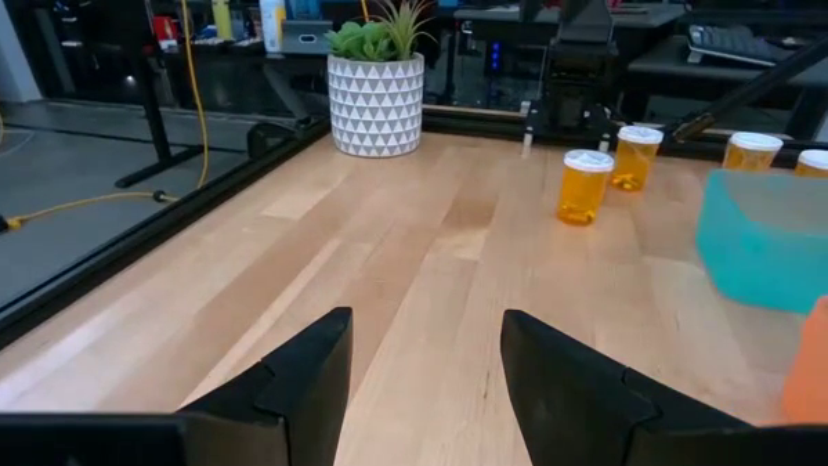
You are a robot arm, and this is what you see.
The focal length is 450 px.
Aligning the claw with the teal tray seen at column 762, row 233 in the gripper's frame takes 0.254 metres right and 0.038 metres down.
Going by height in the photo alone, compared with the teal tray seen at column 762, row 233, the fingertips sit lower.
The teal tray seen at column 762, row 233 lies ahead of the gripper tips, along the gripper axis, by 0.206 metres.
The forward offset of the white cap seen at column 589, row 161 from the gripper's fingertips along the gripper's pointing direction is 0.346 metres.
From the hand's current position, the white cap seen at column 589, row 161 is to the right.
